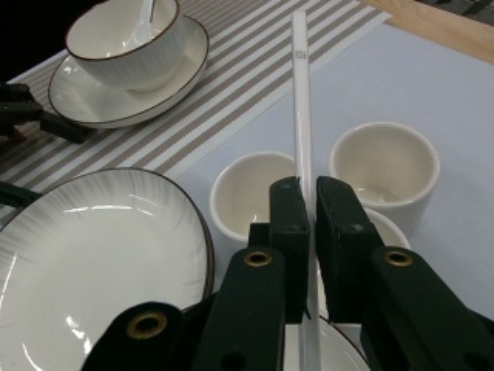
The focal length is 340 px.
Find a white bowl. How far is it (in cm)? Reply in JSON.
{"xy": [131, 65], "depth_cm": 30.4}
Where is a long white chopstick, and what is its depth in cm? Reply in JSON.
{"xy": [309, 330], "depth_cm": 8.7}
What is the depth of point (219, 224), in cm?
19.0
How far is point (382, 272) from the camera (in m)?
0.067
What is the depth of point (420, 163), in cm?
20.4
